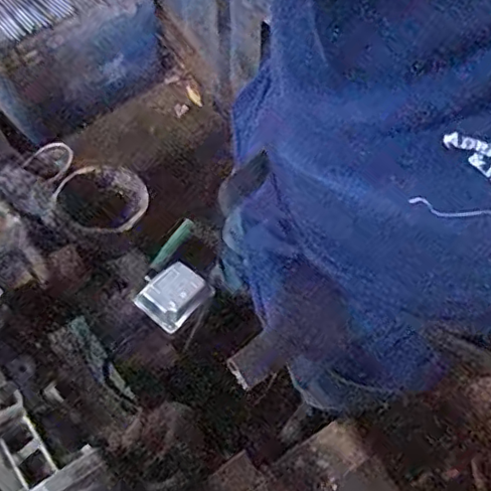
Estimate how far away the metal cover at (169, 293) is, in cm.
76.9
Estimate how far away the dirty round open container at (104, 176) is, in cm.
81.4
